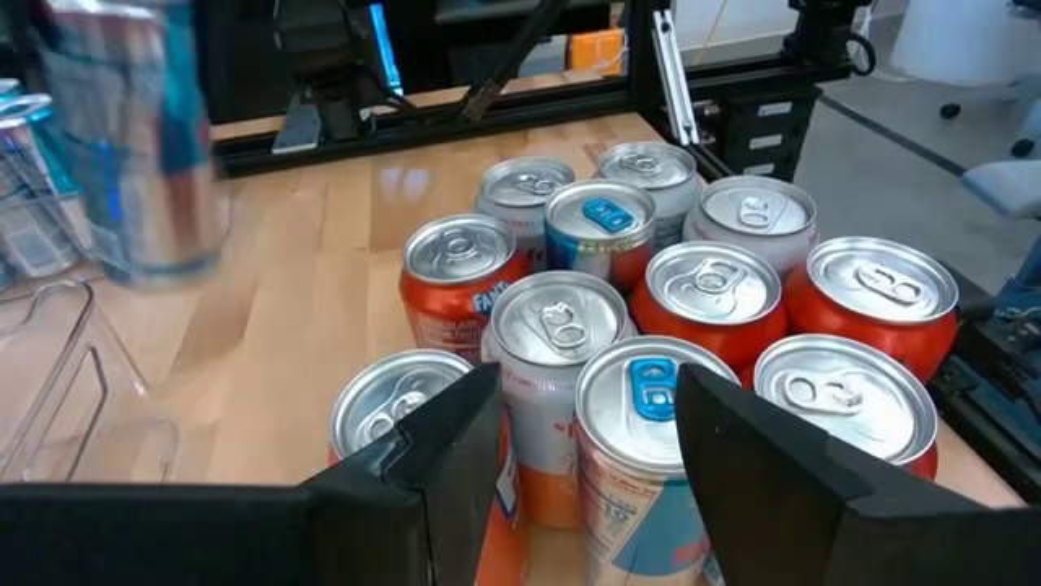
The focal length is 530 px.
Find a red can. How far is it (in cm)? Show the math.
Pixel: (706, 298)
Opposite edges: (646, 272), (784, 328)
Size in the image = sqrt((784 - 646)^2 + (328 - 272)^2) = 149 px
Real size ≈ 6.0 cm
Depth = focal length * real size / size in the image = 530 * 6.0 / 149 = 21.3 cm
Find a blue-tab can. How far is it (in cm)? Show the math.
Pixel: (597, 210)
Opposite edges: (545, 211), (653, 247)
Size in the image = sqrt((653 - 545)^2 + (247 - 211)^2) = 114 px
Real size ≈ 5.3 cm
Depth = focal length * real size / size in the image = 530 * 5.3 / 114 = 24.6 cm
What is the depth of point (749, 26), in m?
3.005
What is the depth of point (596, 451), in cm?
15.7
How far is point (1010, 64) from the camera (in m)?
2.047
